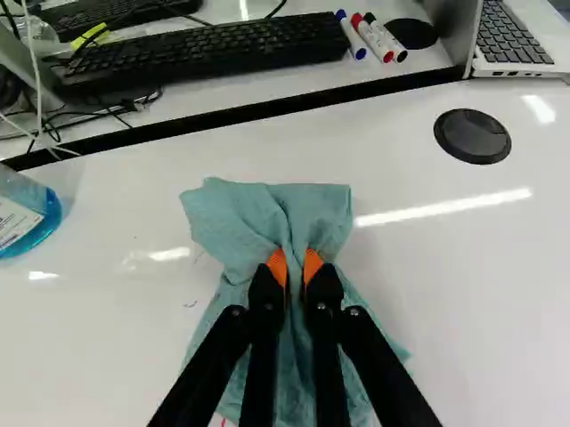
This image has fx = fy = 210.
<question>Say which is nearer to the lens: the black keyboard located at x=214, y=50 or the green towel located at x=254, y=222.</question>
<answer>The green towel is the nearer one.</answer>
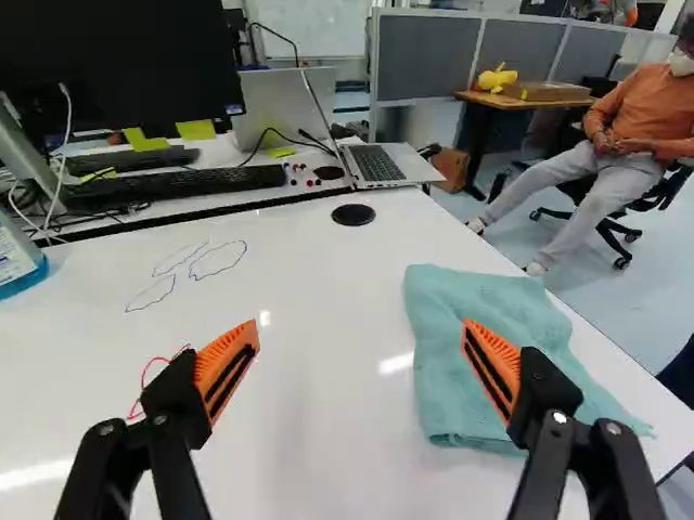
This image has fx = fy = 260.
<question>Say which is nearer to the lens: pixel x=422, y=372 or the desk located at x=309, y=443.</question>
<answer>The desk located at x=309, y=443 is the nearer one.</answer>
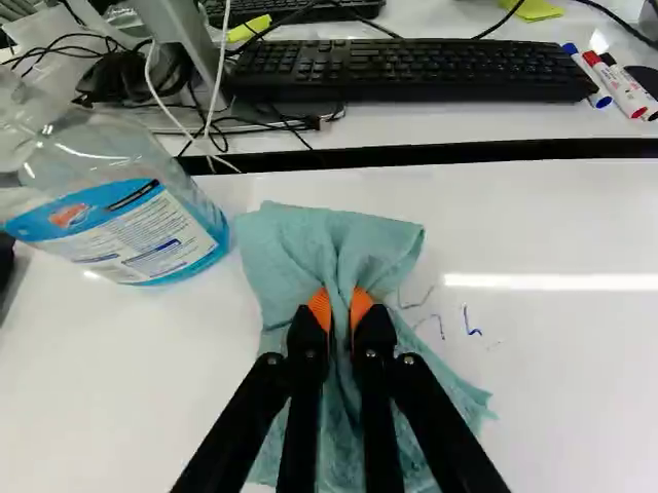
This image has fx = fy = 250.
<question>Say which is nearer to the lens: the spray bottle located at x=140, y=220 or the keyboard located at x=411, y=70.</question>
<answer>The spray bottle is the nearer one.</answer>
